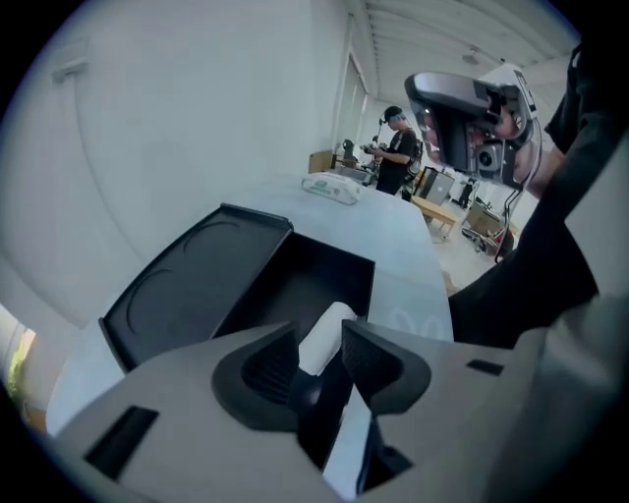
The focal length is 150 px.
[request] Camera-wise, the spot at pixel (214, 195) or the spot at pixel (253, 195), which is closer? Return JSON.
[reply] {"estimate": "spot at pixel (253, 195)"}
[request] Can you tell how far the spot at pixel (271, 218) is from the camera, in millimetres? Return JSON.
[reply] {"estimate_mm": 210}
[request] what is distance between the spot at pixel (247, 143) and the spot at pixel (368, 190)
Give it in millimetres. Return JSON.
[reply] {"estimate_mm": 564}
[request] So how far is the spot at pixel (239, 267) from the spot at pixel (214, 195), in millimetres? Return JSON.
[reply] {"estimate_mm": 518}
[request] Find which of the spot at pixel (247, 143) and the spot at pixel (239, 267) lies farther from the camera. Return JSON.
[reply] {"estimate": "spot at pixel (247, 143)"}
